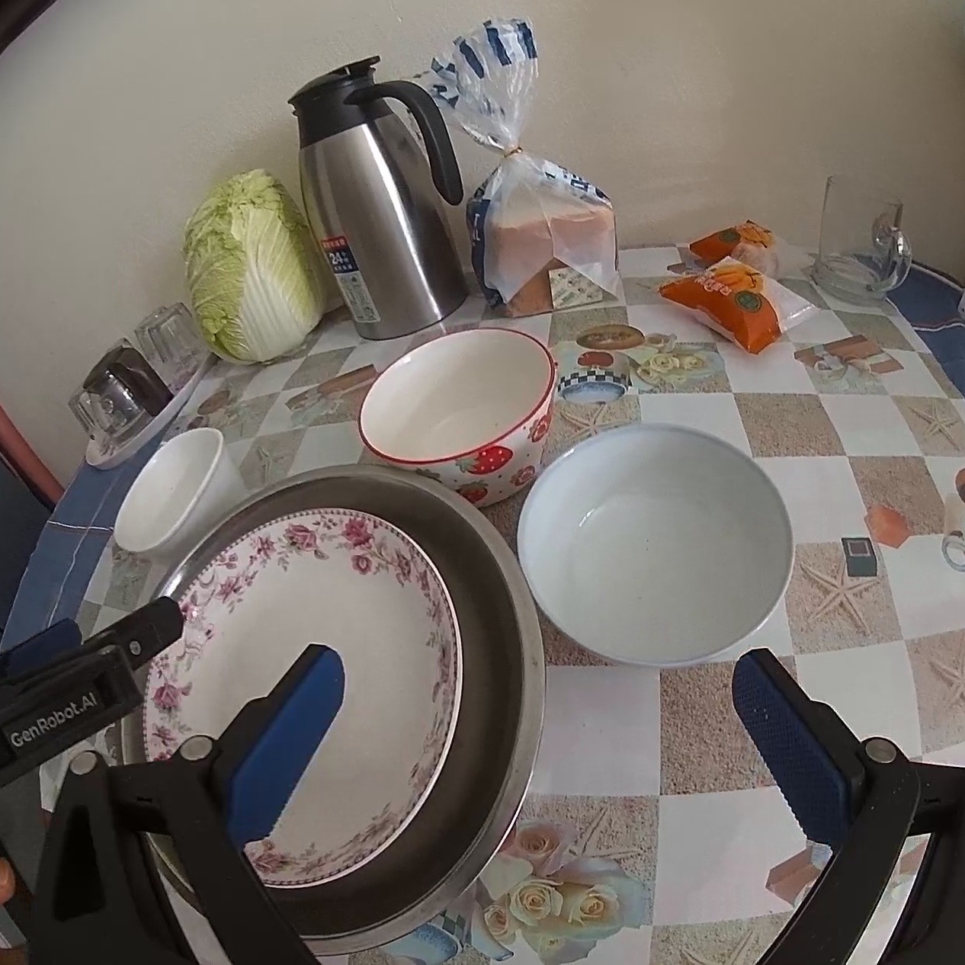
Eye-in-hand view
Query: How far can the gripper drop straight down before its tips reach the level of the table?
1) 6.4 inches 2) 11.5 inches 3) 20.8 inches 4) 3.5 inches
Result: 4
